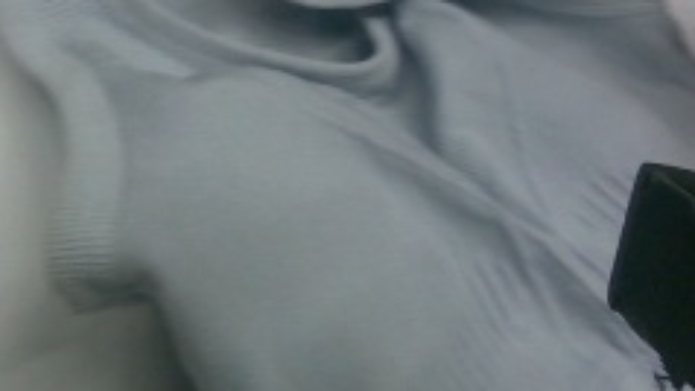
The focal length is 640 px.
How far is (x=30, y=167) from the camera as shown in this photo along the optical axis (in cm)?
20.3

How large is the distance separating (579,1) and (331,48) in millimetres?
104

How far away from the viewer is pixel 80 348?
17.4 centimetres

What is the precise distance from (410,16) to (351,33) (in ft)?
0.09

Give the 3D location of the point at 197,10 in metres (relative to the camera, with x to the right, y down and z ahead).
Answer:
(-0.065, -0.081, 0.266)

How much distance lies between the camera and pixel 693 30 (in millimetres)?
350

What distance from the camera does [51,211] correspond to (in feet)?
0.64

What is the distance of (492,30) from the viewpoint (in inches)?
10.36

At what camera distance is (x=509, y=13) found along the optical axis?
10.65 inches

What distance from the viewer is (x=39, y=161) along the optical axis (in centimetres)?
20.5

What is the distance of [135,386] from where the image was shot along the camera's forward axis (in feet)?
0.56

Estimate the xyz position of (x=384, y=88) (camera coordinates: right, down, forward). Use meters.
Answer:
(0.013, -0.040, 0.240)

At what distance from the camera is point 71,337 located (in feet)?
0.57

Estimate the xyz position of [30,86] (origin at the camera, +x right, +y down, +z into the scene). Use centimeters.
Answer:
(-12.0, -4.1, 22.3)
